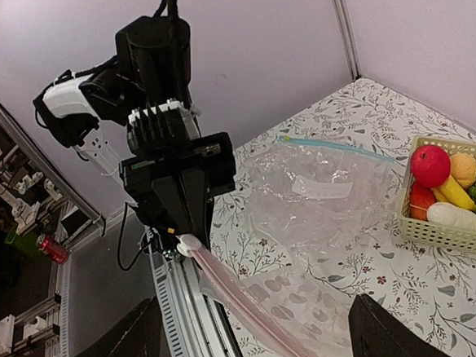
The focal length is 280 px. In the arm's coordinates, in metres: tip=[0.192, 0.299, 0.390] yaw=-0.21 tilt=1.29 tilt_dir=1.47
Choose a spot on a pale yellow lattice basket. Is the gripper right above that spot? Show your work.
Pale yellow lattice basket: pixel (416, 232)
Spot straight below the gripper: (300, 345)
Offset right in the picture: about 0.169 m
Offset up in the picture: about 0.197 m
Picture right, in the arm's axes = (cos(yaw), sin(yaw)) = (cos(-0.21), sin(-0.21)) = (0.978, -0.208)
Picture up, in the arm's axes = (-sin(yaw), cos(yaw)) = (0.208, 0.978)
Move = offset right * picture right + offset up * picture up = 0.169 * (0.978, -0.208) + 0.197 * (0.208, 0.978) = (0.206, 0.158) m
Goal = tip + move = (0.192, 0.299) + (0.206, 0.158) = (0.398, 0.457) m
Length of the move = sqrt(0.206^2 + 0.158^2) = 0.260 m
Lined up (within 0.02 m)? 0.260 >= 0.02, so no
